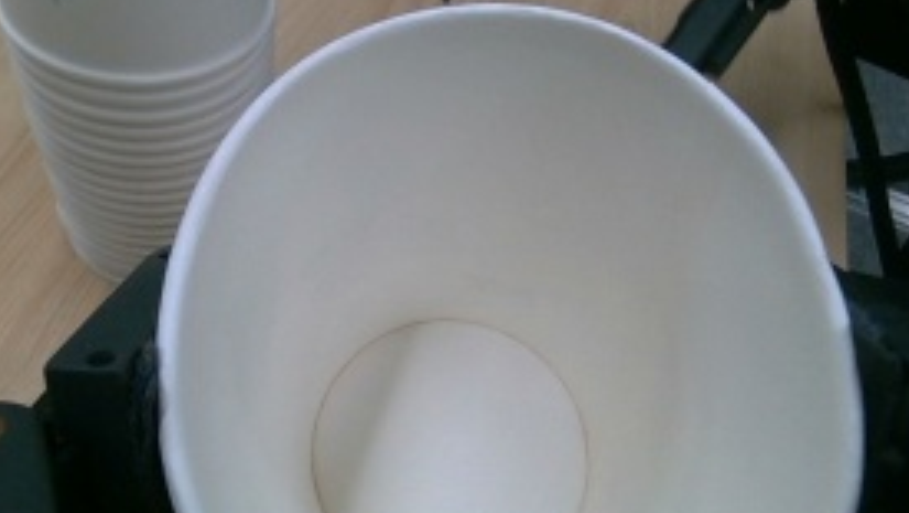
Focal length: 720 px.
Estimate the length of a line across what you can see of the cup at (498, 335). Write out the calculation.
Physical span ≈ 7.0 cm
Edges: (160, 335), (847, 335)
Span in the image = 847 - 160 = 687 px
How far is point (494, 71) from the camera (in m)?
0.089
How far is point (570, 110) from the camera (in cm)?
9.0
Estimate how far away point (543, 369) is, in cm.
12.4
